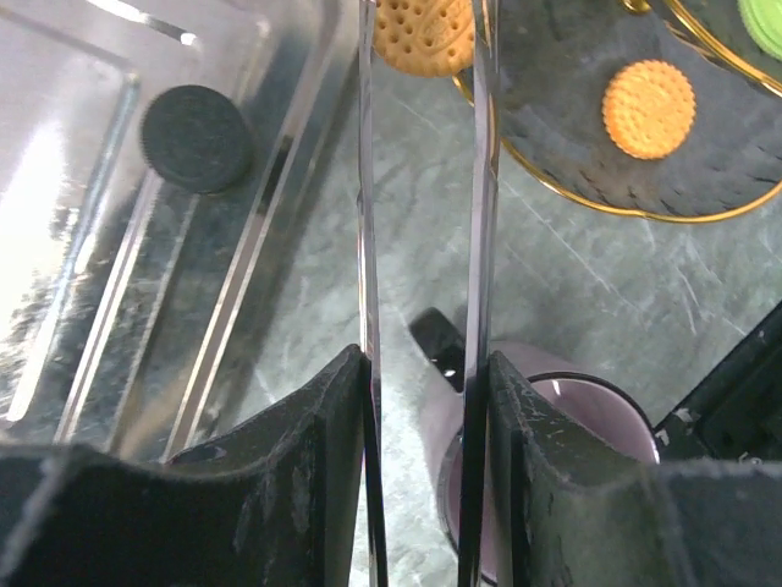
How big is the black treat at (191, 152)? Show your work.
True span ≈ 4.5 cm
Edges: (176, 186), (220, 93)
Span in pixels = √((220 − 176)² + (186 − 93)²) = 103 px
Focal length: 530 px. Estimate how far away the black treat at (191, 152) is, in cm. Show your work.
Depth = focal length × true span ÷ span in pixels = 530 × 4.5 ÷ 103 = 23.2 cm
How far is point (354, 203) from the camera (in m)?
0.259
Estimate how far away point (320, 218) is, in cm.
25.7
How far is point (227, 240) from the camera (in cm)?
25.0
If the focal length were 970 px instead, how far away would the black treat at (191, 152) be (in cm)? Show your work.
Depth = focal length × true span ÷ span in pixels = 970 × 4.5 ÷ 103 = 42.4 cm
